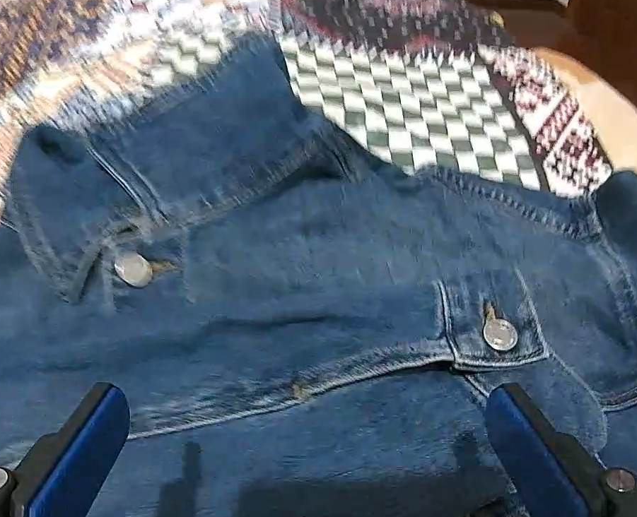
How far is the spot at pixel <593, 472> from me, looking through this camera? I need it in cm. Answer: It's roughly 6.6cm from the lens.
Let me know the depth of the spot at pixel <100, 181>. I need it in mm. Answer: That's 216mm.
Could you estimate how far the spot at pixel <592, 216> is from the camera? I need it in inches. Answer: Close to 9.1in.
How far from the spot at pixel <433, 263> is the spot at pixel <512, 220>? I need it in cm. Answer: roughly 6.4cm
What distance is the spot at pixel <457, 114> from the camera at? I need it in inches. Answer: Estimated at 11.8in.
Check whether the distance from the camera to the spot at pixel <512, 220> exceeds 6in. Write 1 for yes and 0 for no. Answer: 1
